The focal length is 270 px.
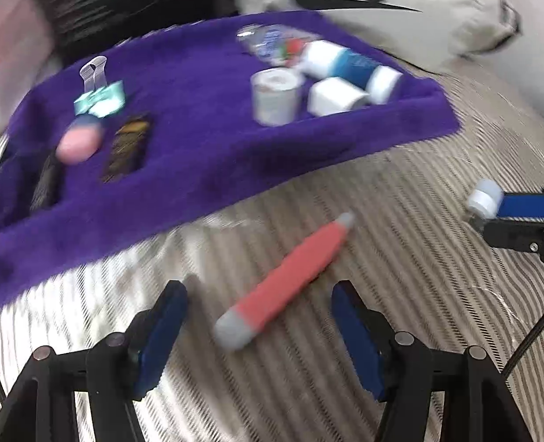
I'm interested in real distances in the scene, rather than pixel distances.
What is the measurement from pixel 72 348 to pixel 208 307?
0.256 feet

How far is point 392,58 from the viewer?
267 mm

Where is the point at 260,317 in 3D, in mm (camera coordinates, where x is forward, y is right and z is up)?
(105, -4, -39)

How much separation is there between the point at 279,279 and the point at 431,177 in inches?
5.09

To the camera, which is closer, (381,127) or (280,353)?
(280,353)

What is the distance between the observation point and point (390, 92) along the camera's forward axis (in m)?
0.170

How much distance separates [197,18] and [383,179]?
0.977ft

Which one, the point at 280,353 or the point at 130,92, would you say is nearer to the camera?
the point at 280,353

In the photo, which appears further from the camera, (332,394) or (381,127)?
(381,127)

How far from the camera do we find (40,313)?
10.5 cm

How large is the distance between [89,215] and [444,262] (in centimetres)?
18.5

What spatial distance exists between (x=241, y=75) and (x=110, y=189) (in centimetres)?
16.2

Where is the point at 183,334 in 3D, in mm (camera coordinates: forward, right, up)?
(109, -39, -51)

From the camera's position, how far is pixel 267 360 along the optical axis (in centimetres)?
10.5

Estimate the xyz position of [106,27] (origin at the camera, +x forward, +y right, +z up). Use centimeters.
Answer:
(21.3, -19.2, 22.8)

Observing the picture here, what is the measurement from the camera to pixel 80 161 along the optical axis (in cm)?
15.5

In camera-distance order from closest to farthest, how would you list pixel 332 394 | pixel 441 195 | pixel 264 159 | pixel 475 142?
pixel 332 394 < pixel 264 159 < pixel 441 195 < pixel 475 142

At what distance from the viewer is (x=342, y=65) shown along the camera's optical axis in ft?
0.584

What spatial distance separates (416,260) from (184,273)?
0.120m

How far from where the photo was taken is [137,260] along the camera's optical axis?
0.126 meters

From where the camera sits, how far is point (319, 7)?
23.5 centimetres

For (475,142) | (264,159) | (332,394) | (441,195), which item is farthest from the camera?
(475,142)

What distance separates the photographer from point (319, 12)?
0.781ft
